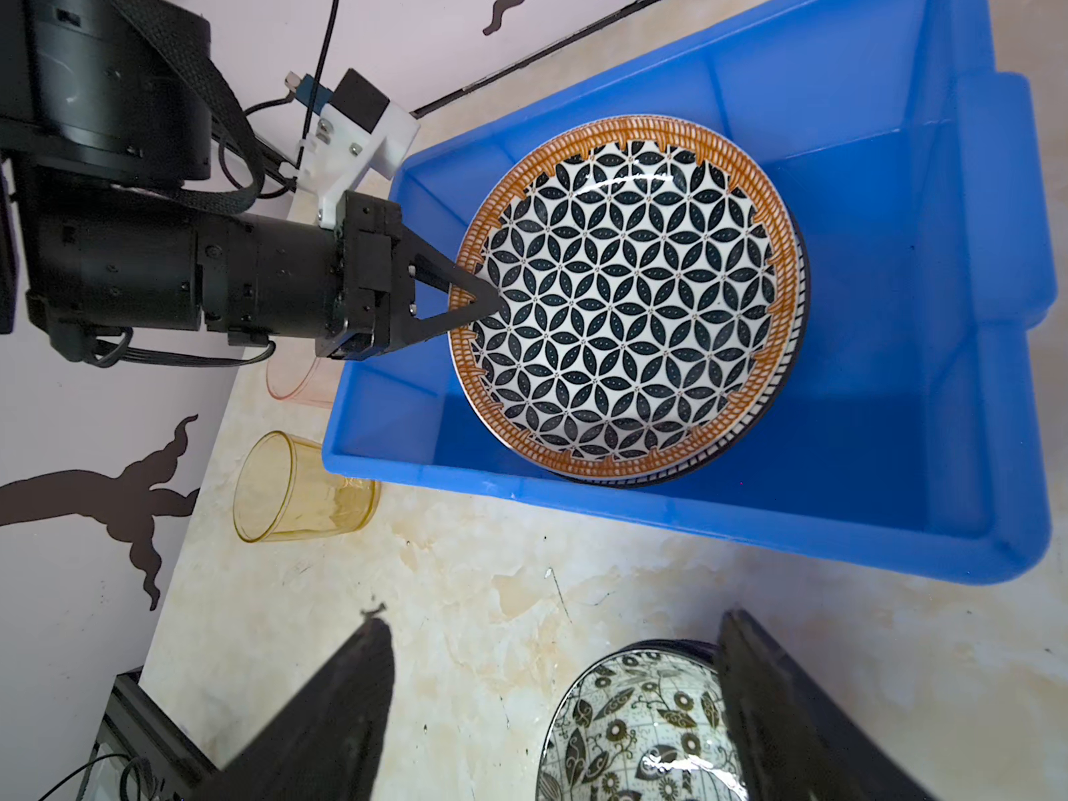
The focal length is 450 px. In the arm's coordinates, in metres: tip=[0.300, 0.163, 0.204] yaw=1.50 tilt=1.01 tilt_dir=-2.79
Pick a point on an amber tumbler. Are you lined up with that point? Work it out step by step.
Amber tumbler: pixel (294, 502)
Spot straight below the gripper: (737, 608)
Gap right in the picture ~ -0.297 m
Gap up in the picture ~ 0.067 m
Picture right, in the arm's axes = (cos(yaw), sin(yaw)) = (cos(1.50), sin(1.50)) = (0.071, 0.997)
Picture up, in the arm's axes = (-sin(yaw), cos(yaw)) = (-0.997, 0.071)
Move = gap right * picture right + gap up * picture up = -0.297 * (0.071, 0.997) + 0.067 * (-0.997, 0.071) = (-0.088, -0.291) m
Target = tip + move = (0.300, 0.163) + (-0.088, -0.291) = (0.212, -0.128) m
Length of the move = sqrt((-0.088)**2 + (-0.291)**2) = 0.304 m
Lined up (within 0.02 m)? 0.304 >= 0.02, so no
